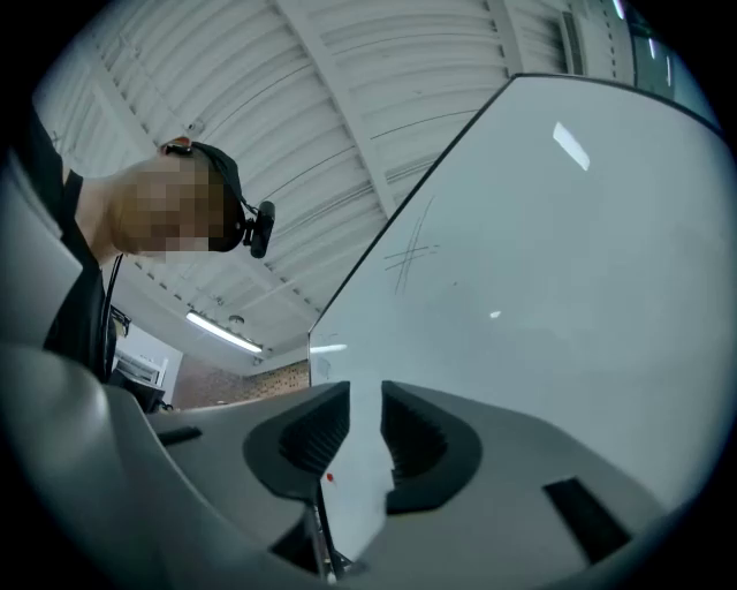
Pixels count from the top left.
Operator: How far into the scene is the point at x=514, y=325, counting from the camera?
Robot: 18.0 cm
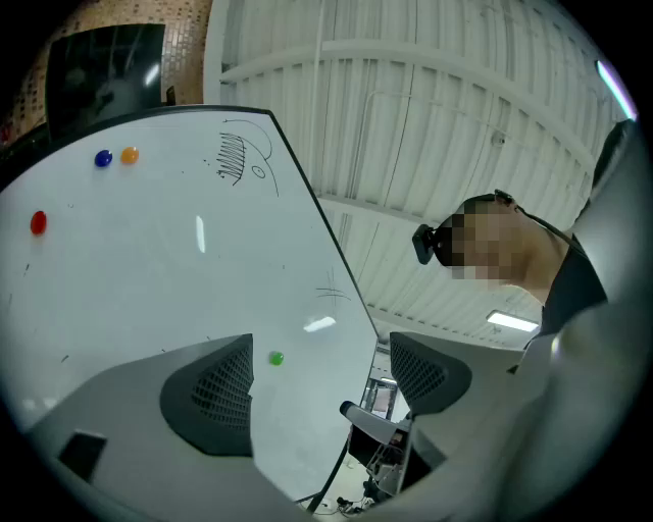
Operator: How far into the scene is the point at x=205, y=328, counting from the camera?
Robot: 20.0 cm
